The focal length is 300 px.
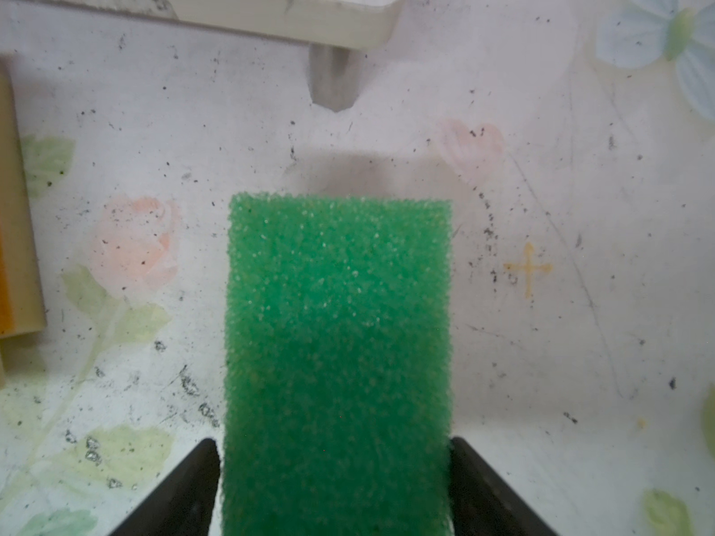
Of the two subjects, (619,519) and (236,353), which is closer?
(236,353)

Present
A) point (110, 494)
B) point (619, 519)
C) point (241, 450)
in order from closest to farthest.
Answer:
point (241, 450), point (110, 494), point (619, 519)

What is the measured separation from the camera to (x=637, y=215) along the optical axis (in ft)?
0.585

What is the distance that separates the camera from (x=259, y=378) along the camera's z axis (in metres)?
0.081

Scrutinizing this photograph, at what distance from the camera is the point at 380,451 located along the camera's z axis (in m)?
0.083

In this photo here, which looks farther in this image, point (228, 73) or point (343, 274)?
point (228, 73)

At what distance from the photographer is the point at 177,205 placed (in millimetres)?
142

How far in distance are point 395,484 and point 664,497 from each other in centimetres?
18.0

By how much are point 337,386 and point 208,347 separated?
3.42 inches

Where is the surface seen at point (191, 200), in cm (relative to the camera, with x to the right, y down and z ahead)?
(-8.3, -3.1, 14.4)

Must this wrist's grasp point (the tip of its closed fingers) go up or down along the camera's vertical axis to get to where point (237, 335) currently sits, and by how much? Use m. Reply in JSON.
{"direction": "up", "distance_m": 0.037}

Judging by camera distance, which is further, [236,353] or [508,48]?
[508,48]

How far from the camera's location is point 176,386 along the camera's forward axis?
13.5cm

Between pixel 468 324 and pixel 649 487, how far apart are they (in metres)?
0.125

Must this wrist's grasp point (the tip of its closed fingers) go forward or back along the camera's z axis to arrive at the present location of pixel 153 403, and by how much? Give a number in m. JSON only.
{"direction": "forward", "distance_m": 0.041}

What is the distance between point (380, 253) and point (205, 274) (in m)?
0.097

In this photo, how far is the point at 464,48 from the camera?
0.172m

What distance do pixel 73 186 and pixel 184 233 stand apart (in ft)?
0.187

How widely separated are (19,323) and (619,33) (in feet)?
1.081

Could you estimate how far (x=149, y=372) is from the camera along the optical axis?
0.133 meters

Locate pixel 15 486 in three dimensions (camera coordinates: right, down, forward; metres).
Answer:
(-0.159, 0.094, 0.120)

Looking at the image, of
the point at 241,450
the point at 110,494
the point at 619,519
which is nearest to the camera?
the point at 241,450

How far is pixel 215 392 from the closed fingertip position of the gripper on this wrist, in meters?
0.075

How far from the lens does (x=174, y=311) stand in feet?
0.452

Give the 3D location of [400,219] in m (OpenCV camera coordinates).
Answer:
(0.012, -0.013, 0.091)

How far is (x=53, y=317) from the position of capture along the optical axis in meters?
0.129

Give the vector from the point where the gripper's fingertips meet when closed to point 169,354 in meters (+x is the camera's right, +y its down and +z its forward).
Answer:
(-0.082, -0.016, 0.044)
